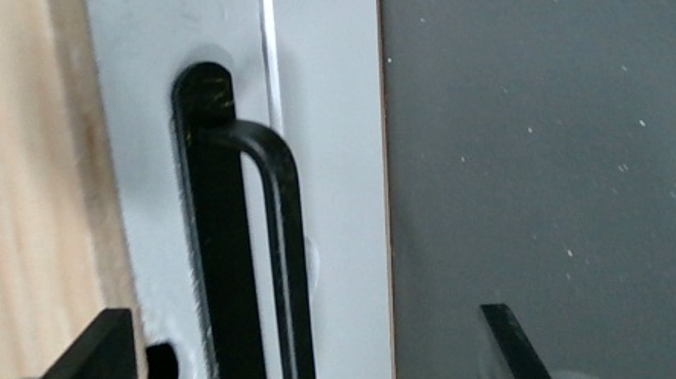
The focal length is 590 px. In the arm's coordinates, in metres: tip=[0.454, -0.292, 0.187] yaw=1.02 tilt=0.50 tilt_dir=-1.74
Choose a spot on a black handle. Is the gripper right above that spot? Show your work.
Black handle: pixel (210, 137)
Going straight down, the gripper lands at: (483, 149)
Offset right in the image ≈ -0.054 m
Offset up in the image ≈ 0.046 m
Image right, in the arm's axes = (cos(yaw), sin(yaw)) = (cos(1.02), sin(1.02)) = (0.523, 0.852)
Image up, in the arm's axes = (-sin(yaw), cos(yaw)) = (-0.852, 0.523)
Move = offset right × image right + offset up × image up = -0.054 × (0.523, 0.852) + 0.046 × (-0.852, 0.523) = (-0.067, -0.022) m
Goal = tip + move = (0.454, -0.292) + (-0.067, -0.022) = (0.387, -0.314) m
Length of the move = √((-0.067)² + (-0.022)²) = 0.071 m
Lined up (within 0.02 m)? 0.071 ≥ 0.02, so no
